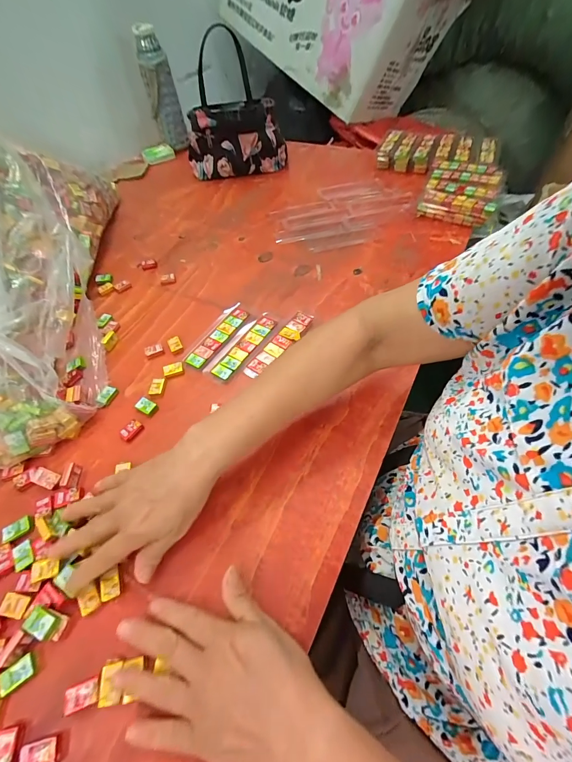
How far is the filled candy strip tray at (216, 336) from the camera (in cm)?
46.4
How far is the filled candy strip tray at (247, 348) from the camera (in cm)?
45.3
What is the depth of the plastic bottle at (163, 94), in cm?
79.5
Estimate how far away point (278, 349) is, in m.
0.443
